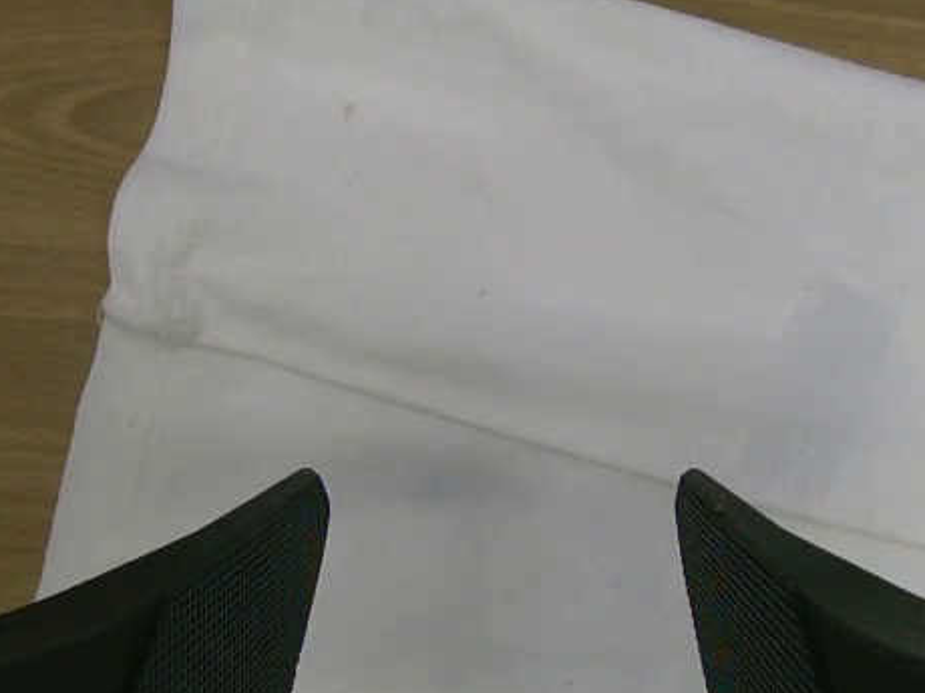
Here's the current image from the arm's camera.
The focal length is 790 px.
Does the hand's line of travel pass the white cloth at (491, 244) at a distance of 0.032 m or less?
yes
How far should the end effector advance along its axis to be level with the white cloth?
0.092 m
